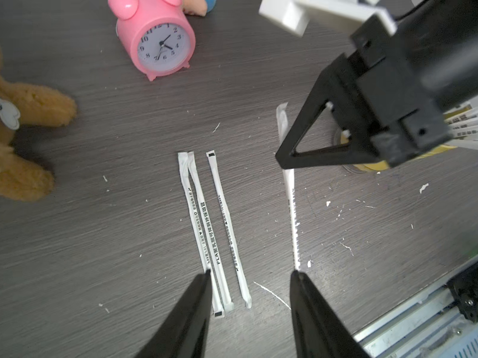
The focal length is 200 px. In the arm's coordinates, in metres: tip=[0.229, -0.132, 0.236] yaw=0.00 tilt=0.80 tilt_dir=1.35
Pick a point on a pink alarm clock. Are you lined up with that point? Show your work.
Pink alarm clock: at (159, 42)
Going straight down, the gripper lands at: (216, 254)
Offset right in the picture ≈ -0.102 m
Offset up in the picture ≈ 0.285 m
Picture right, in the arm's axes = (cos(yaw), sin(yaw)) = (cos(0.00), sin(0.00)) = (1.000, 0.000)
Picture up, in the arm's axes = (-sin(yaw), cos(yaw)) = (0.000, 1.000)
Move = offset right × picture right + offset up × picture up = -0.102 × (1.000, 0.000) + 0.285 × (0.000, 1.000) = (-0.102, 0.285) m
New position = tip + move = (0.229, -0.132) + (-0.102, 0.285) = (0.127, 0.153) m
Length of the move = √((-0.102)² + 0.285²) = 0.303 m
Lined up (within 0.02 m)? 0.303 ≥ 0.02, so no
